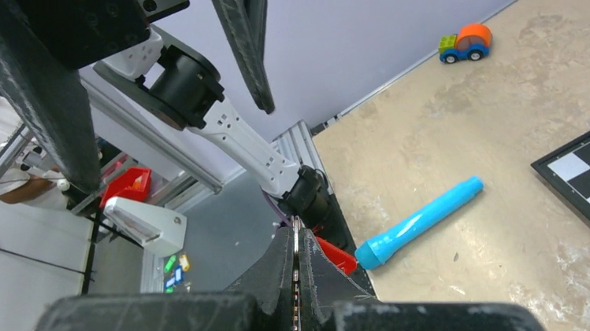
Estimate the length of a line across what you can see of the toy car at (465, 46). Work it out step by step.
Physical size ≈ 6.1 cm
Edges: (463, 28), (467, 59)
Size in pixels = sqrt((467 - 463)^2 + (59 - 28)^2) = 31 px
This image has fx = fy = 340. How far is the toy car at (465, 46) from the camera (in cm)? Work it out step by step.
Depth = focal length * physical size / size in pixels = 340 * 6.1 / 31 = 66.9 cm
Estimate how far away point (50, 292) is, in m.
2.40
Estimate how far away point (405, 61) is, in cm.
83.6
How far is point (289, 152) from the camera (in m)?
0.87
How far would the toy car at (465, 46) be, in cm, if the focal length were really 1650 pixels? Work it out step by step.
Depth = focal length * physical size / size in pixels = 1650 * 6.1 / 31 = 324.7 cm
